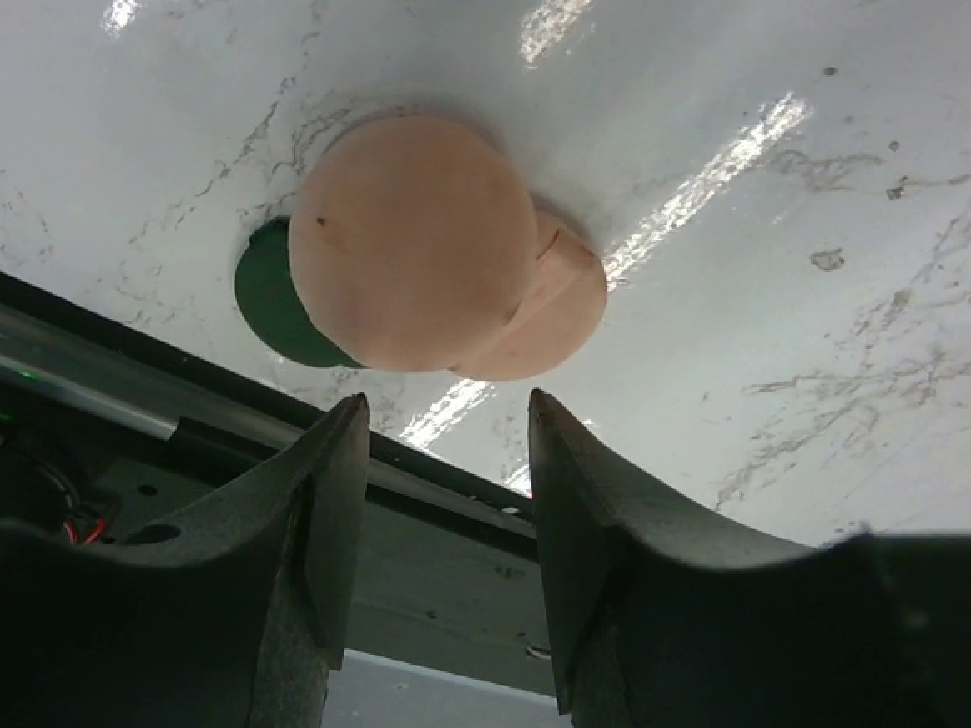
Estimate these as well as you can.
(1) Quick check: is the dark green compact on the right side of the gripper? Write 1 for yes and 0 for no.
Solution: 0
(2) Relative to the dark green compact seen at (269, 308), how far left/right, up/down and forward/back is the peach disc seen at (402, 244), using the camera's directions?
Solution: Right 3.9 cm, up 1.3 cm and back 3.2 cm.
